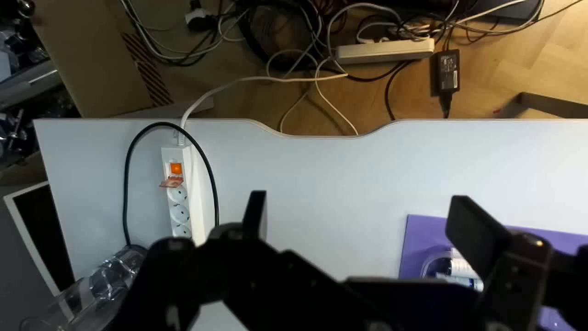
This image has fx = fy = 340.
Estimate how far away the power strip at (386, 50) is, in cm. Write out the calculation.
Physical size ≈ 31.2 cm
Opposite edges: (336, 55), (434, 47)
Size in the image = √((434 − 336)² + (55 − 47)²) = 98 px
Depth = focal length × physical size / size in the image = 340 × 31.2 / 98 = 108.2 cm
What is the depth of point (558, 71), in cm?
108.5
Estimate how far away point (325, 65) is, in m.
1.218
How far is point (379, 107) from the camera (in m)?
1.244
